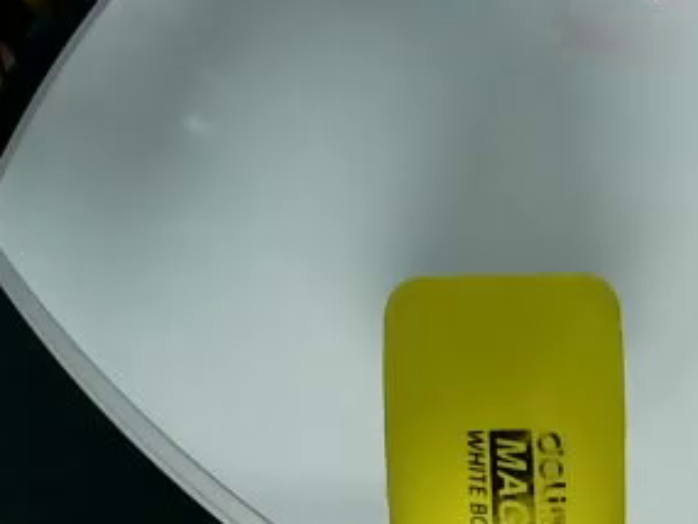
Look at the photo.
Q1. which of the surface at [633, 466] and the surface at [300, 336] does the camera see from farther away
A1. the surface at [300, 336]

Q2. How far do you reckon the surface at [562, 339] is from the surface at [451, 153]?
A2. around 150 mm

Q3. what is distance of the surface at [544, 493] to the camera
A3. around 79 mm

